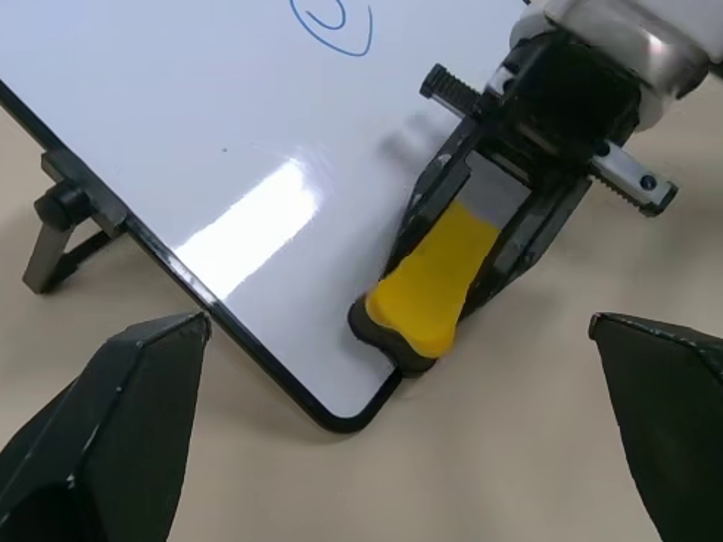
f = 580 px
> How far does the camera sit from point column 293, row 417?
21.7 cm.
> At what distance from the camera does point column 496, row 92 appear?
19.9 cm.
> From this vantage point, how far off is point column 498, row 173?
21.3 cm.
